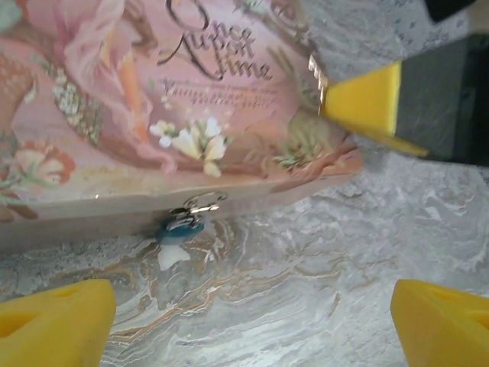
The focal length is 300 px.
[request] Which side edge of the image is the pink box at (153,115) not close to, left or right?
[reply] right
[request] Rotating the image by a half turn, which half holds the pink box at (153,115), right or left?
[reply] right
